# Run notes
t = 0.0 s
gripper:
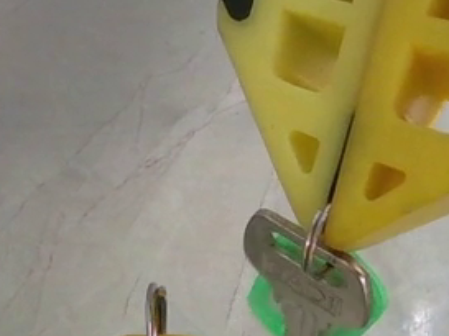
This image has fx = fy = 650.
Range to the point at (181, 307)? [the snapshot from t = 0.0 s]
About 25.1 cm from the camera.
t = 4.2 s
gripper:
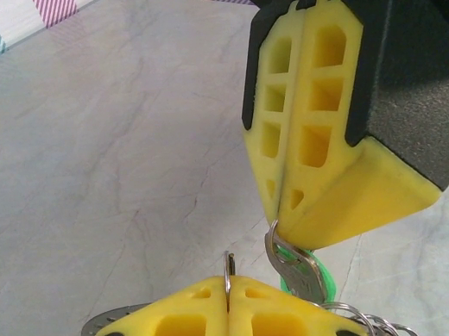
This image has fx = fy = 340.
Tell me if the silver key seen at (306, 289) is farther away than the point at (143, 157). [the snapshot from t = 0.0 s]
nope
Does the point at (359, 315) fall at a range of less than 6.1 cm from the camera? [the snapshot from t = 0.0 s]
nope
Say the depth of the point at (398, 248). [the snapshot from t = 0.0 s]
It's 27.8 cm away.
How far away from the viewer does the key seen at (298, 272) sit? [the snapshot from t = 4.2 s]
It's about 10.2 cm away.
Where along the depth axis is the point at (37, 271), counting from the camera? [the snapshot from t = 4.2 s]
Estimated at 27.7 cm.
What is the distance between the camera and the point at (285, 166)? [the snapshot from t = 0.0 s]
Maybe 9.7 cm.
